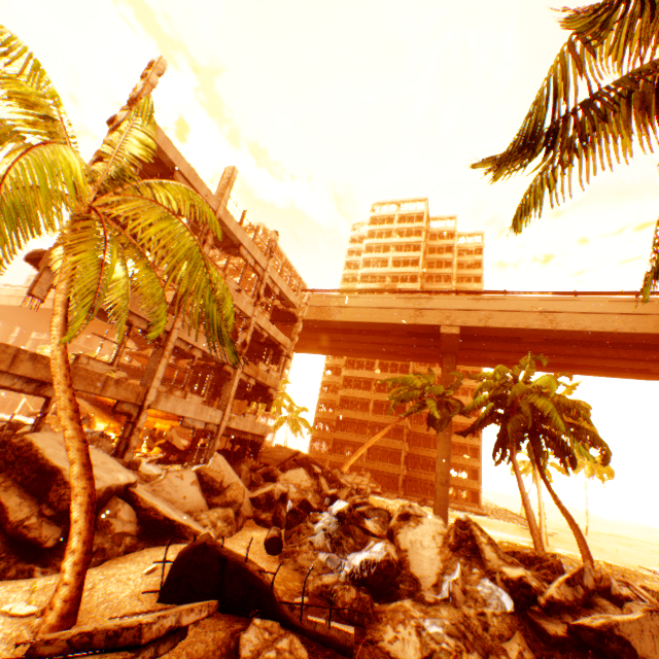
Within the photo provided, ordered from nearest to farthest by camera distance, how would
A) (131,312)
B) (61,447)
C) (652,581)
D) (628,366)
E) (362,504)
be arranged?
(61,447), (131,312), (362,504), (652,581), (628,366)

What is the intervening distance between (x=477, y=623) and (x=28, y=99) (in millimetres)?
12796

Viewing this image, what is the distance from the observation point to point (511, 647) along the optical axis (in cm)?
657

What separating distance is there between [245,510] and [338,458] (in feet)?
109

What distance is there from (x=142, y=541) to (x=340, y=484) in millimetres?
11731

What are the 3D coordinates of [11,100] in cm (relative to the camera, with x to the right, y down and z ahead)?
(-485, -350, 503)

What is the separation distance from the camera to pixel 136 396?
12164 millimetres

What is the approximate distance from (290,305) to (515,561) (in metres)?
18.9

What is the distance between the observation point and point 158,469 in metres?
13.5

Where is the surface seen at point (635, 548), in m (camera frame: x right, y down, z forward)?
(42.24, 30.17, 45.44)

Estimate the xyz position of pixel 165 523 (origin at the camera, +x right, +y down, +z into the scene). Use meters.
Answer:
(-4.24, 5.01, 8.50)

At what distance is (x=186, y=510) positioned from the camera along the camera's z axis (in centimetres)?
1088

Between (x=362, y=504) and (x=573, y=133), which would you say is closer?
(x=573, y=133)

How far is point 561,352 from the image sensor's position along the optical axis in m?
30.9

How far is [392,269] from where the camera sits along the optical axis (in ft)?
177

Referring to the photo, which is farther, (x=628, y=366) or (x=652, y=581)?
(x=628, y=366)

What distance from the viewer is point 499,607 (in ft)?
23.8

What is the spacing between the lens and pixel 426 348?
36156mm

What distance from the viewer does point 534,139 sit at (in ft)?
17.8

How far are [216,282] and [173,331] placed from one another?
7.68m

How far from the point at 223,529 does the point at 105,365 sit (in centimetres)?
669

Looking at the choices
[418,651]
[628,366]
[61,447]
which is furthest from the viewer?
[628,366]

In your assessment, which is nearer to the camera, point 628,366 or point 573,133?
point 573,133
